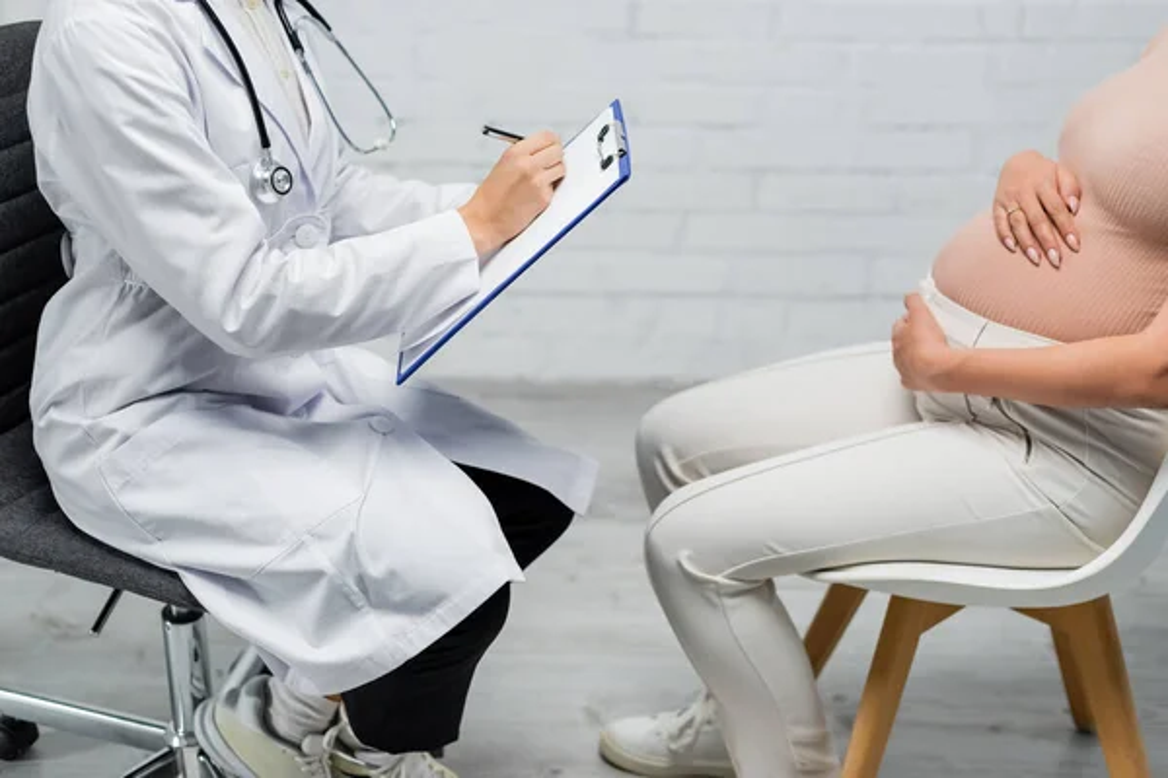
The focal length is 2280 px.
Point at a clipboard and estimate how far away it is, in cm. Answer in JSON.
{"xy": [559, 218], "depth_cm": 203.6}
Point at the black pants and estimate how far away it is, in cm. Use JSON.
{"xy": [462, 648], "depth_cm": 210.2}
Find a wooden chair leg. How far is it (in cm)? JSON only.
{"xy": [1104, 681], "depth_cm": 224.2}
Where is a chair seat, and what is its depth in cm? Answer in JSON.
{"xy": [956, 584], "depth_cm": 208.4}
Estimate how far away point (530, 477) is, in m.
2.259
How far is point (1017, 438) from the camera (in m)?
2.146
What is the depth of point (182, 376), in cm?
210.8
